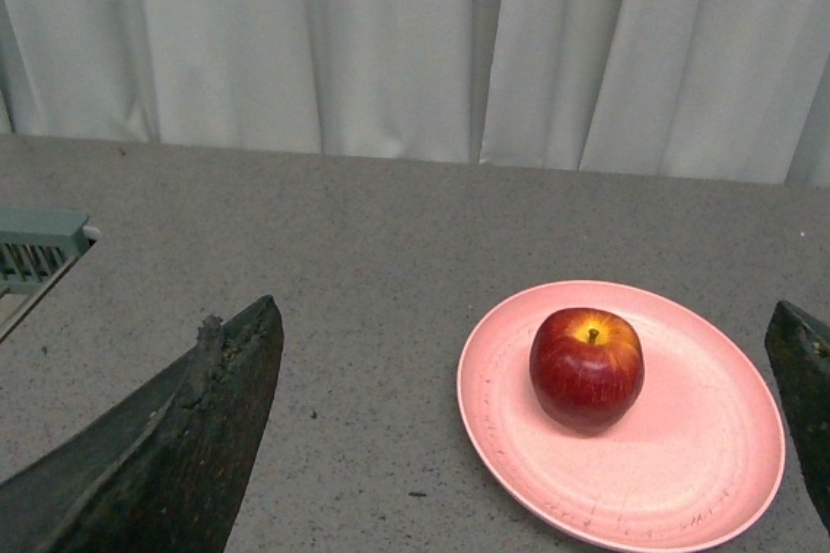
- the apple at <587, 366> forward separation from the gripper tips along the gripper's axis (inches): 8
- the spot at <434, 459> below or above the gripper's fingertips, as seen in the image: below
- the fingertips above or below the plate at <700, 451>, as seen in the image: above
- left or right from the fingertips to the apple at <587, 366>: right
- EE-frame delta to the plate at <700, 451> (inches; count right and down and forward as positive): +6, +11, +7
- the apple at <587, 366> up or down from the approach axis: down
